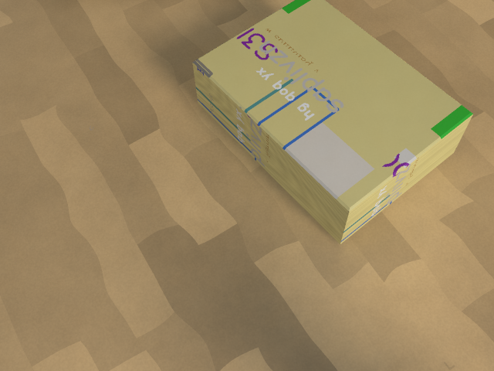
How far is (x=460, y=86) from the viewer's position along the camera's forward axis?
26.5cm

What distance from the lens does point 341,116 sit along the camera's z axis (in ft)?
0.730

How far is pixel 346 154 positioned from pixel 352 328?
6.2cm

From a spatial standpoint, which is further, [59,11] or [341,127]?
[59,11]

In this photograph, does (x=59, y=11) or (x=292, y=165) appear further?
(x=59, y=11)

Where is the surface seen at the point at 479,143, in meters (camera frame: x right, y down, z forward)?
(0.098, -0.018, 0.249)

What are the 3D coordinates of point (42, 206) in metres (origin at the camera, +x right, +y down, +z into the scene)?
(-0.082, 0.009, 0.236)

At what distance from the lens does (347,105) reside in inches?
8.86

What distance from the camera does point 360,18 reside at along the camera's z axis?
0.944 feet

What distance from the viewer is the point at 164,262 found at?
223mm

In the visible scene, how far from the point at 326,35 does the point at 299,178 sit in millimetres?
66

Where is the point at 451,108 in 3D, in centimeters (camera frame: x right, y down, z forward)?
(7.8, -2.9, 22.3)

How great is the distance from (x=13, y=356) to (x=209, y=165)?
10.3cm

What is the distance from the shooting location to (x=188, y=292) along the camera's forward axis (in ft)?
0.710

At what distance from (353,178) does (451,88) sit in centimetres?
8.8

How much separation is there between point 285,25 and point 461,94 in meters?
0.085

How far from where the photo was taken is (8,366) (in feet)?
0.667

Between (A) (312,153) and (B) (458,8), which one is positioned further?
(B) (458,8)

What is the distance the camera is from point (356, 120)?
221 mm

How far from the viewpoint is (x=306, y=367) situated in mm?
202

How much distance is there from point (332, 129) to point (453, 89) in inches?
3.09
